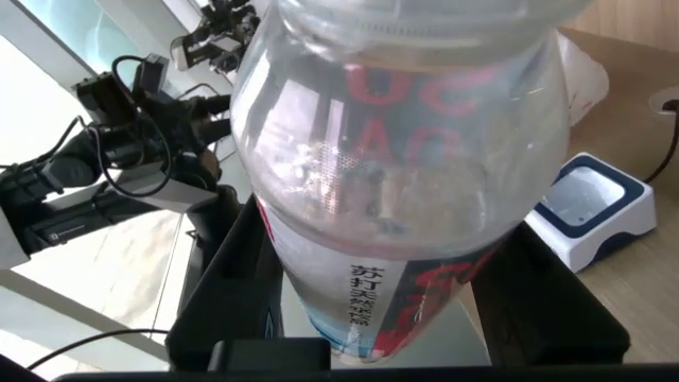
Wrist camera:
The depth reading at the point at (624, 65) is 23.4 in.
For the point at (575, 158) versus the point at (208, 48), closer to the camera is the point at (575, 158).
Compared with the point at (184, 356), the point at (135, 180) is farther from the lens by 15.5 in.
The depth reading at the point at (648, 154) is 18.0 in.
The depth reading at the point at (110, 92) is 16.6 in.
